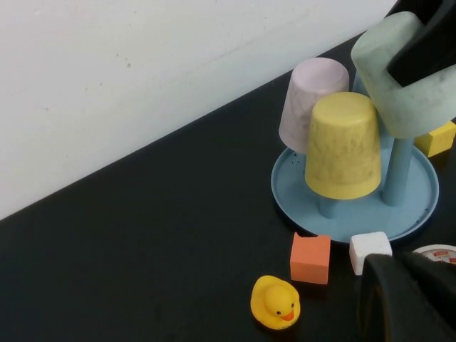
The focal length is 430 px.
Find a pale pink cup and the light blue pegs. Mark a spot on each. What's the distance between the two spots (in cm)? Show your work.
Pale pink cup: pixel (313, 103), depth ~ 44.1 cm
Light blue pegs: pixel (399, 172), depth ~ 47.9 cm
Gap in the image plane ~ 12.2 cm
Depth gap = 47.9 - 44.1 = 3.8 cm
Total distance = sqrt(gap in the image plane**2 + depth gap**2) = sqrt(12.2**2 + 3.8**2) = 12.8 cm
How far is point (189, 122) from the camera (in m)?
0.67
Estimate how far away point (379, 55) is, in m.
0.34
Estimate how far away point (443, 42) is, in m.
0.30
